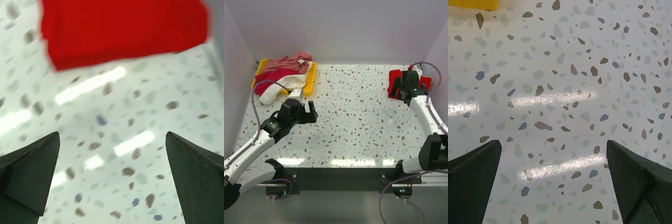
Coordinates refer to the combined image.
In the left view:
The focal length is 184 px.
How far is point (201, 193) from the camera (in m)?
0.09
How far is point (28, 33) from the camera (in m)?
0.28
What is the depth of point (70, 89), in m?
0.29
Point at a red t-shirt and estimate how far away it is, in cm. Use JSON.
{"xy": [119, 28], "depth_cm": 28.5}
